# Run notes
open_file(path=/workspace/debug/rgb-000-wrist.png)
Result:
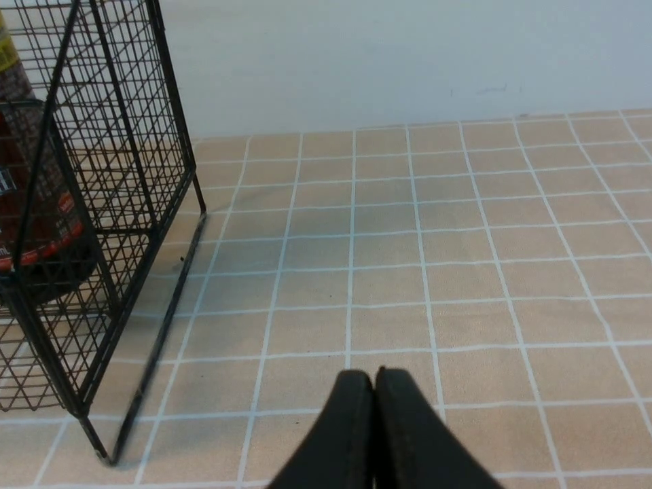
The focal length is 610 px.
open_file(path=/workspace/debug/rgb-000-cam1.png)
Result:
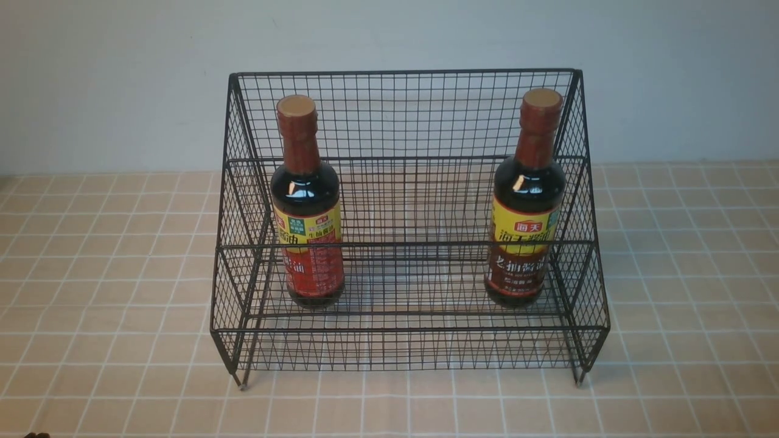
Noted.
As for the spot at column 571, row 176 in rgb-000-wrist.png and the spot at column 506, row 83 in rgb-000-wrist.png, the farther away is the spot at column 506, row 83 in rgb-000-wrist.png.
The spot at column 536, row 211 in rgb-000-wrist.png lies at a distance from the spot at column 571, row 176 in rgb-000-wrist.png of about 0.065 m.
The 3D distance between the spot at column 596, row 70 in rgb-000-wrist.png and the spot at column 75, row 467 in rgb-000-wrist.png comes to 0.555 m.
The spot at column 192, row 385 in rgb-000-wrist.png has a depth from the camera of 0.352 m.
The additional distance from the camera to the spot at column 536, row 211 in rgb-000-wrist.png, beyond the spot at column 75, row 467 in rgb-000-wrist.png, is 0.157 m.
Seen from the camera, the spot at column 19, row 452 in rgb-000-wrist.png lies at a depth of 0.319 m.
